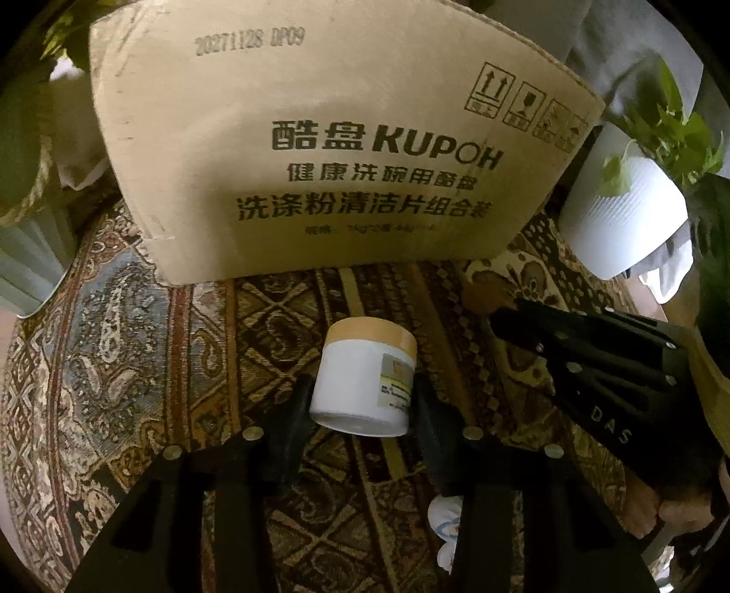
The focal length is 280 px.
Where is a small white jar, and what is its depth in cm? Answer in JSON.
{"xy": [363, 386], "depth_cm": 9.4}
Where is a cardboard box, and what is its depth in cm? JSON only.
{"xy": [272, 134], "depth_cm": 7.8}
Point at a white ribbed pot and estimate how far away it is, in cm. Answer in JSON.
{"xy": [589, 217], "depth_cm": 20.7}
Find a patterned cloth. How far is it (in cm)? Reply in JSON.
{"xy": [130, 365], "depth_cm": 10.7}
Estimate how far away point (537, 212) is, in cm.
26.2
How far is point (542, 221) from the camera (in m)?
0.256
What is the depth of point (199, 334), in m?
0.126
